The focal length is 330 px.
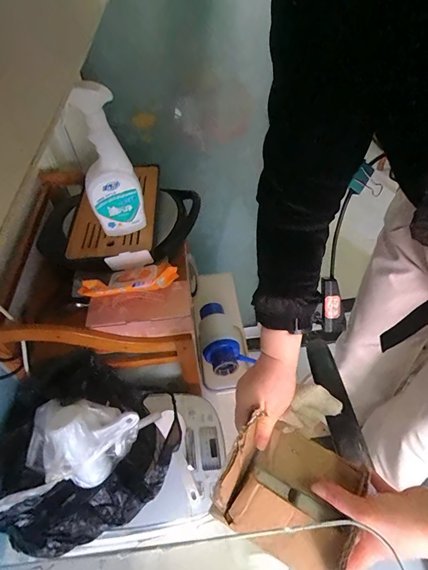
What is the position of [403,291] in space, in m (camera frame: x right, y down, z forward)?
(0.310, 0.011, 0.544)

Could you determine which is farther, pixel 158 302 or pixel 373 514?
pixel 158 302

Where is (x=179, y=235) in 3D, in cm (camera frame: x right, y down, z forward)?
(-7.9, -11.3, 75.7)

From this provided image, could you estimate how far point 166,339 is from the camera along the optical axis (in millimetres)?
672

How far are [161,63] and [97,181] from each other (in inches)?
24.15

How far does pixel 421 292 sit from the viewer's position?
1.721 feet

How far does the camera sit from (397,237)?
0.513 m

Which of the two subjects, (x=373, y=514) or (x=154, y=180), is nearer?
(x=373, y=514)

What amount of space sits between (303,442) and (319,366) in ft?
0.675

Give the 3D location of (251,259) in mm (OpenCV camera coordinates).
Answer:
(195, -135, 1743)

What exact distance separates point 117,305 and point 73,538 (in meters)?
0.406

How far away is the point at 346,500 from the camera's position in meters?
0.336

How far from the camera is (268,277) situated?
1.402ft

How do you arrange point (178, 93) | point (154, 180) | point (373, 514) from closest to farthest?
point (373, 514) < point (154, 180) < point (178, 93)

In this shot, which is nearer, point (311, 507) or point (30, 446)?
point (311, 507)

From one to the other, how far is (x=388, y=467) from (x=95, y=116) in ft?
2.863

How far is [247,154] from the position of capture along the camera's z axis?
1.430m

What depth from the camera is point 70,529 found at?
56.5 centimetres

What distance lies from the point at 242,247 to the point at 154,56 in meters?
0.932

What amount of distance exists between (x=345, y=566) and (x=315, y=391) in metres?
0.173

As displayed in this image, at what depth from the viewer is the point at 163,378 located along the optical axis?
0.802 metres

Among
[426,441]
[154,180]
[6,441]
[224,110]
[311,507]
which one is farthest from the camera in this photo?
[224,110]

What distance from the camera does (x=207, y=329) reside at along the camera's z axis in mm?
972
